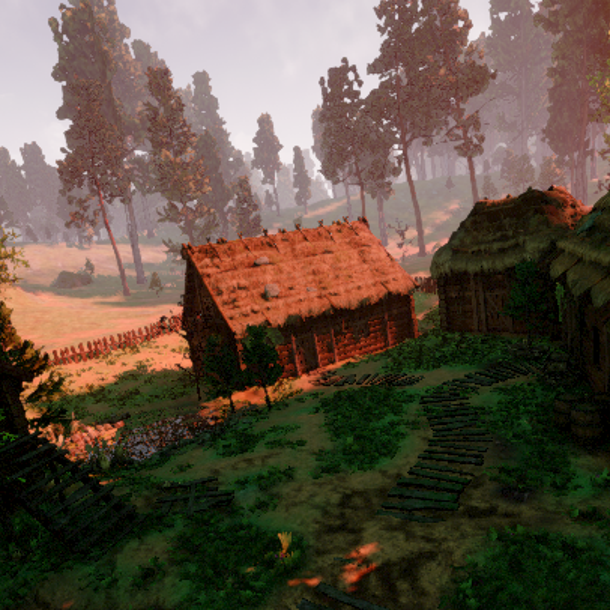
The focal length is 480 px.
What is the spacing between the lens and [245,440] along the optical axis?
52.6ft

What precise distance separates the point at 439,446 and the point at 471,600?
6.15 metres

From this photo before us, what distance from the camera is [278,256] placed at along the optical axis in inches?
1135

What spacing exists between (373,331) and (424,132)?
59022 millimetres

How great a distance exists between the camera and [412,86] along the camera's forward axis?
251ft

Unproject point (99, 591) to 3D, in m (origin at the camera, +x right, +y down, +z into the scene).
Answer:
(-3.87, 5.41, 8.34)

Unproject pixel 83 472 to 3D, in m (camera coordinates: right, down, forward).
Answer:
(-5.23, 3.97, 10.74)

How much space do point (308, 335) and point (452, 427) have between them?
1410 centimetres

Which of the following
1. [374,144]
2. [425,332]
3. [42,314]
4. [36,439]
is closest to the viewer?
[36,439]

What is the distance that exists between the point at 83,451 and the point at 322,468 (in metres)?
13.1

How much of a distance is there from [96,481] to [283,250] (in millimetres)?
20102

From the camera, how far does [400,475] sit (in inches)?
446

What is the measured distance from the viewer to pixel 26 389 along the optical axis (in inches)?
1056

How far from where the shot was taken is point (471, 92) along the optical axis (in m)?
71.4

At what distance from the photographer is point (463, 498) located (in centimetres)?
993

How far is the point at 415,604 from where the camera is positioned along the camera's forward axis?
22.6ft

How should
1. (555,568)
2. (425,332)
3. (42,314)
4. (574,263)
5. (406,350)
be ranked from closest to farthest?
(555,568) < (574,263) < (406,350) < (425,332) < (42,314)

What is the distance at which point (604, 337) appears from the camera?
12285 millimetres

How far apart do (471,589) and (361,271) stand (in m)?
23.8

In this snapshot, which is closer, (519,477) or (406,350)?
(519,477)

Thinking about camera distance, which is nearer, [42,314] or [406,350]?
[406,350]

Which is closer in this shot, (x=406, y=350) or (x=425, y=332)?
(x=406, y=350)

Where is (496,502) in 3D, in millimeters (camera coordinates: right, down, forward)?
(3926, 4078, 9592)
